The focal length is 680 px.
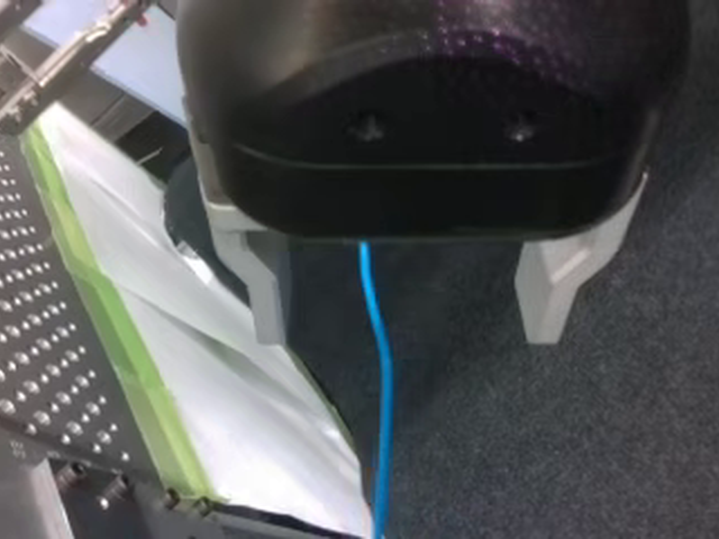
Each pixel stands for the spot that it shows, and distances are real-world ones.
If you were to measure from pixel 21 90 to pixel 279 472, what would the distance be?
1.241ft

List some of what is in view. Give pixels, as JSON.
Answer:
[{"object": "blue cable", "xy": [387, 371]}]

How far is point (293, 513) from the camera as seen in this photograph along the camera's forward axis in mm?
488

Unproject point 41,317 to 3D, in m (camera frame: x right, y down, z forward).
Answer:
(-0.181, 0.028, 0.389)

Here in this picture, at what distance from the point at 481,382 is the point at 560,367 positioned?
3.21 inches

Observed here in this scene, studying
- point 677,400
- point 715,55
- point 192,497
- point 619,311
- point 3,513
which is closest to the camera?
point 3,513

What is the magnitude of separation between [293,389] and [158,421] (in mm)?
351

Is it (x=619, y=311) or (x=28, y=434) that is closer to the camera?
(x=28, y=434)

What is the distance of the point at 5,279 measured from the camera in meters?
0.39

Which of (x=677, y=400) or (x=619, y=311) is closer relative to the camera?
(x=677, y=400)

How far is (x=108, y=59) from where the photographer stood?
0.93 m

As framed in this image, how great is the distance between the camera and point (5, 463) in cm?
27.2

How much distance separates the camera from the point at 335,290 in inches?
36.10

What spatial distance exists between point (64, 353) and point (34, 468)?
0.344 feet

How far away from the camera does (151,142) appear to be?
55.42 inches

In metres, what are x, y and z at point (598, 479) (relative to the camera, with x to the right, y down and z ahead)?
(0.212, 0.186, 0.601)

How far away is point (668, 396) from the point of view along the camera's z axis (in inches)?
23.80

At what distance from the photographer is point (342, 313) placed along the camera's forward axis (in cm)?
91.4
